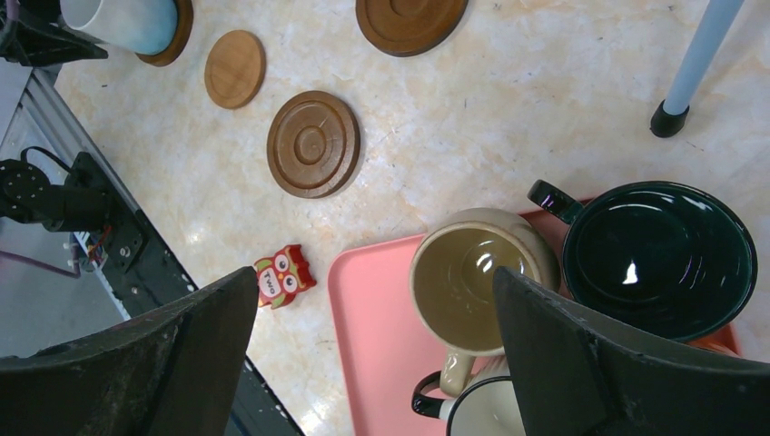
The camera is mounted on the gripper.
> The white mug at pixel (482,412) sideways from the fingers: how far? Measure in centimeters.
From here, 6.4 cm to the right.
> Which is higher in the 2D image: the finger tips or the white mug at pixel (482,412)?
In the 2D image, the finger tips appear higher than the white mug at pixel (482,412).
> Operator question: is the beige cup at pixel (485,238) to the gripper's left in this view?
No
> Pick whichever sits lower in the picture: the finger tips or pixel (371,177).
In the picture, the finger tips appear lower than pixel (371,177).
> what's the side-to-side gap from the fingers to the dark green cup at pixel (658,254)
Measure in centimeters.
From here, 19.4 cm to the right.
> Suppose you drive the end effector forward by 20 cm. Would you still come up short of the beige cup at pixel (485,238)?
No
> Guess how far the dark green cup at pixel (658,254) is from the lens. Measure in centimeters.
27.0 cm.
